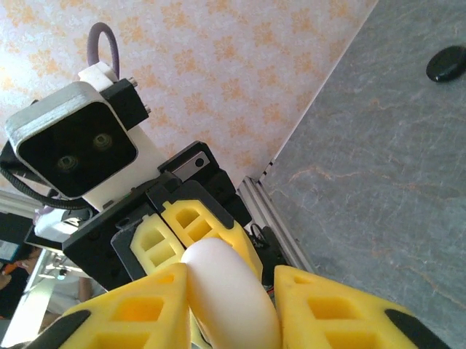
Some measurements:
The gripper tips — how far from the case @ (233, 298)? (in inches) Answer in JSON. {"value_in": 0.6}
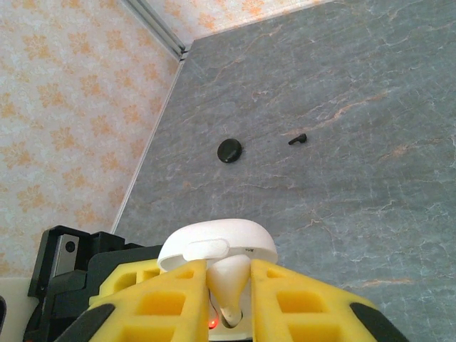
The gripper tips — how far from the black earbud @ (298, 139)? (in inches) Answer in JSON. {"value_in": 15.7}
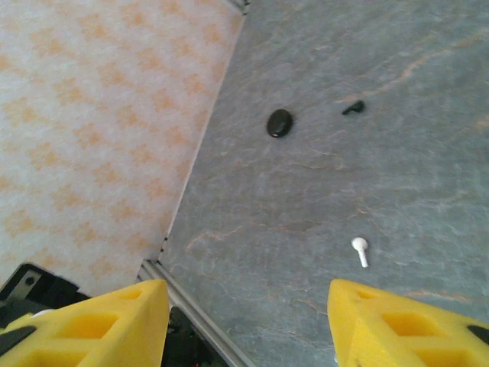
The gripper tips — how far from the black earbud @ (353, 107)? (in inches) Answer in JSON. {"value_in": 14.2}
